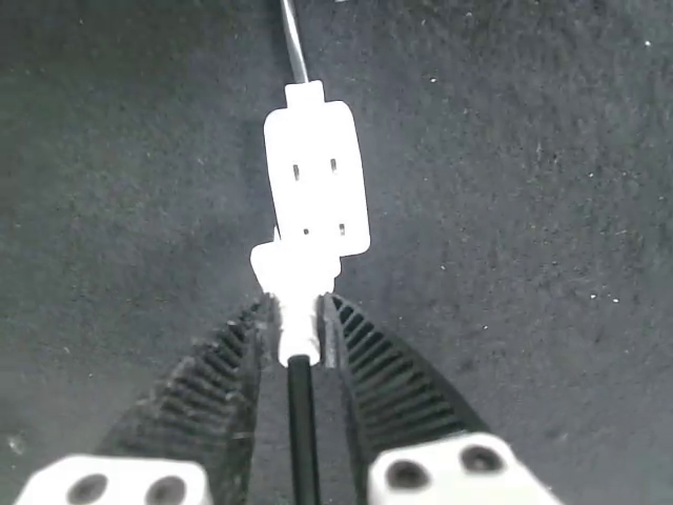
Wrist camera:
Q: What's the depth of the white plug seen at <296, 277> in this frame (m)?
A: Roughly 0.13 m.
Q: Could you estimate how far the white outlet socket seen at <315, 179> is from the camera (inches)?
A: Roughly 6 in.
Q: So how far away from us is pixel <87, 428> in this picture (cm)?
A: Roughly 22 cm.
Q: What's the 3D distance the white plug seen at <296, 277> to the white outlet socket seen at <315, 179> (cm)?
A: Roughly 4 cm.
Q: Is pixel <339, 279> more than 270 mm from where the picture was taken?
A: No.
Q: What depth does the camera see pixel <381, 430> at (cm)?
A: Roughly 8 cm.
